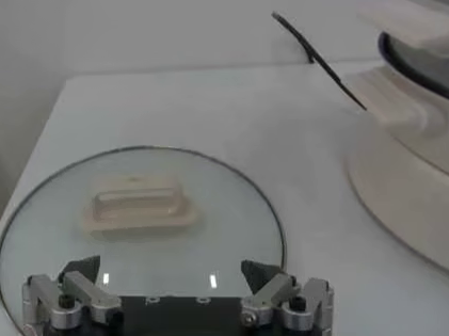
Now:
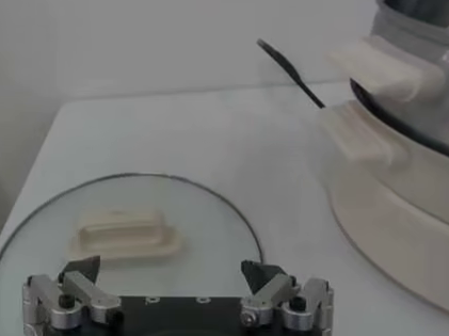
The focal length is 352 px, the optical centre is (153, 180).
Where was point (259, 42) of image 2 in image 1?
[274, 14]
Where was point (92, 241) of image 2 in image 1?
[106, 209]
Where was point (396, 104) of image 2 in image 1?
[433, 64]
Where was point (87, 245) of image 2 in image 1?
[102, 213]
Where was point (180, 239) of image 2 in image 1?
[198, 209]
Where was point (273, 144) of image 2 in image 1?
[287, 120]
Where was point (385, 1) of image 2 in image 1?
out of view
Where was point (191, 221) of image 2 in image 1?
[206, 193]
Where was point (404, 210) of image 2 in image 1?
[435, 179]
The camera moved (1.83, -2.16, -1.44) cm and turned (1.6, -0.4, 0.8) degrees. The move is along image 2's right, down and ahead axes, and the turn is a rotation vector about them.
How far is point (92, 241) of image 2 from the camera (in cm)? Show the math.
Same point in image 1: (106, 209)
Lens distortion: small
Without the rotation = (106, 209) rotated by (-1.6, 0.4, -0.8) degrees = (109, 220)
Shift in y = 220 - 241 = -21 px
Pixels from centre = 220 - 180 = 40 px
Depth = (focal length * move down - pixels from centre * move ahead) / shift = (352 * (-2.16) - 40 * (-1.44)) / (-21) = (-760.32 - (-57.6)) / (-21) = -702.72 / (-21) = 33.5 cm
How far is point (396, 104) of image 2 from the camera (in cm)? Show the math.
Same point in image 1: (433, 64)
Lens distortion: too large to triangulate
Depth by eye: about 27.3 cm
